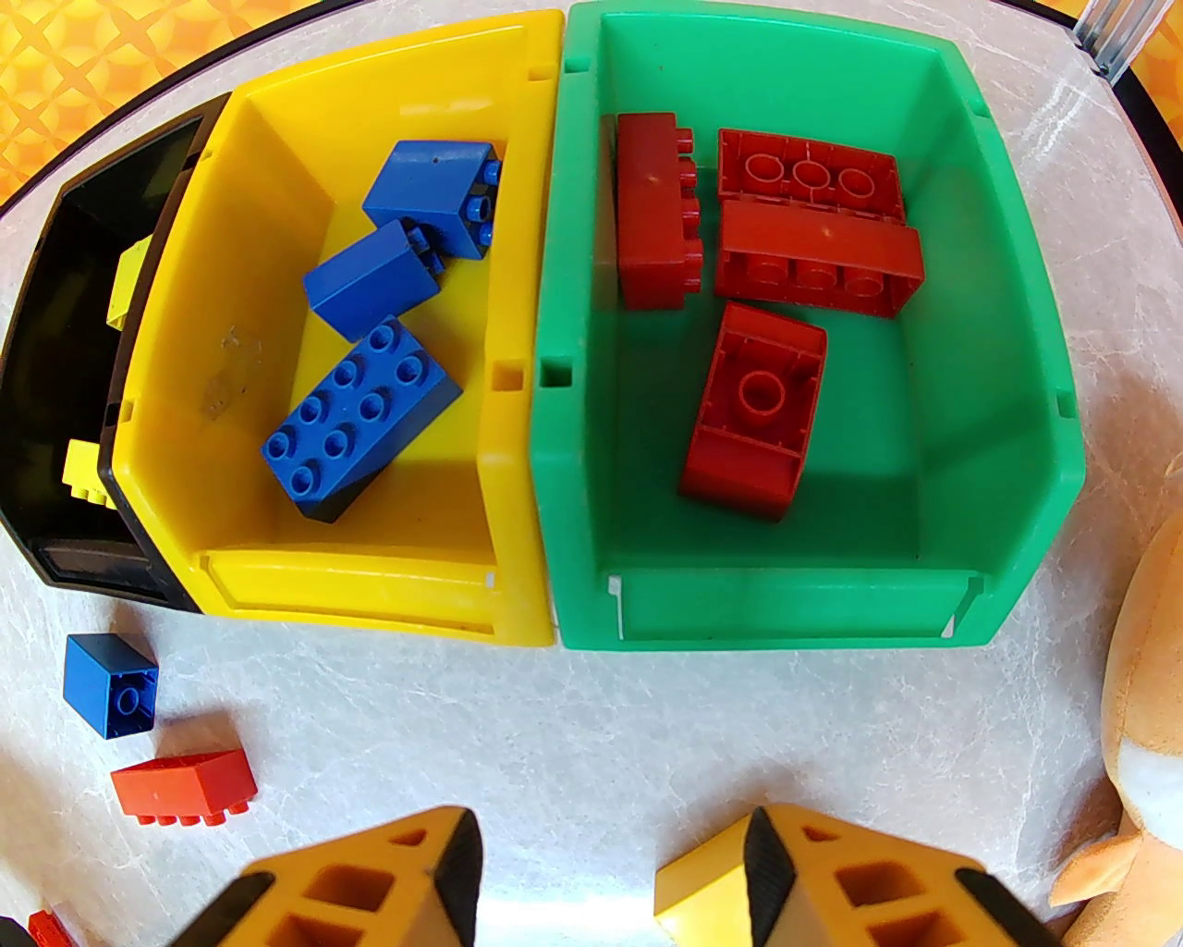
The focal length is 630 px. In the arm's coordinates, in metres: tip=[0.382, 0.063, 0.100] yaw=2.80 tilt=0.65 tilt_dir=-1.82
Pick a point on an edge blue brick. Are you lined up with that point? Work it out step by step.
Edge blue brick: pixel (388, 389)
Spot straight below the gripper: (626, 720)
Offset right in the picture ~ -0.072 m
Offset up in the picture ~ 0.100 m
Picture right, in the arm's axes = (cos(yaw), sin(yaw)) = (cos(2.80), sin(2.80)) = (-0.942, 0.335)
Picture up, in the arm's axes = (-sin(yaw), cos(yaw)) = (-0.335, -0.942)
Move = offset right * picture right + offset up * picture up = -0.072 * (-0.942, 0.335) + 0.100 * (-0.335, -0.942) = (0.034, -0.118) m
New position = tip + move = (0.382, 0.063) + (0.034, -0.118) = (0.416, -0.055) m
Length of the move = sqrt(0.034**2 + (-0.118)**2) = 0.123 m
Lined up (within 0.02 m)? 0.123 >= 0.02, so no
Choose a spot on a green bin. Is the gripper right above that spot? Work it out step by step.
Green bin: pixel (943, 478)
Spot straight below the gripper: (626, 720)
Offset right in the picture ~ 0.096 m
Offset up in the picture ~ 0.068 m
Picture right, in the arm's axes = (cos(yaw), sin(yaw)) = (cos(2.80), sin(2.80)) = (-0.942, 0.335)
Picture up, in the arm's axes = (-sin(yaw), cos(yaw)) = (-0.335, -0.942)
Move = offset right * picture right + offset up * picture up = 0.096 * (-0.942, 0.335) + 0.068 * (-0.335, -0.942) = (-0.113, -0.032) m
New position = tip + move = (0.382, 0.063) + (-0.113, -0.032) = (0.269, 0.031) m
Length of the move = sqrt((-0.113)**2 + (-0.032)**2) = 0.117 m
Lined up (within 0.02 m)? 0.117 >= 0.02, so no
